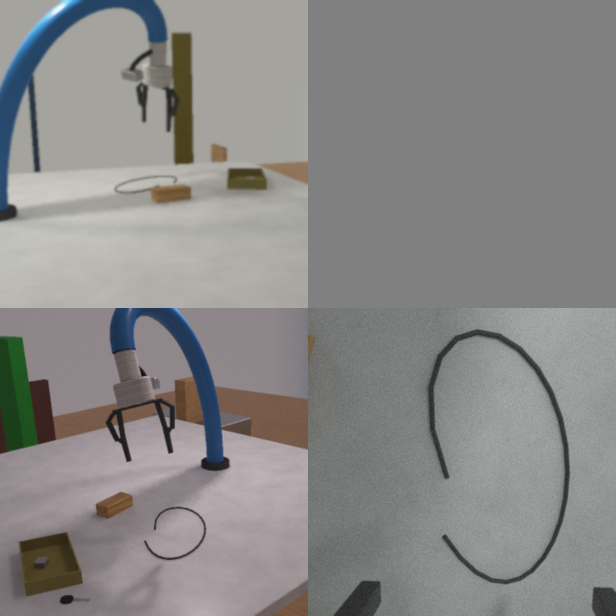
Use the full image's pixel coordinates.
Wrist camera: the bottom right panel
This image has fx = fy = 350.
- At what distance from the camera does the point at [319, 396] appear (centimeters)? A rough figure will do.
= 29
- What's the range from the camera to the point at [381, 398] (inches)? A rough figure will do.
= 12
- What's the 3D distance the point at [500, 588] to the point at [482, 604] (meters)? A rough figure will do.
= 0.03
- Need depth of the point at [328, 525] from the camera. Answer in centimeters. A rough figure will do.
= 32
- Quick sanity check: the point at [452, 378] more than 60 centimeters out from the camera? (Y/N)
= N
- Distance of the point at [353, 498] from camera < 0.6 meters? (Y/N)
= Y
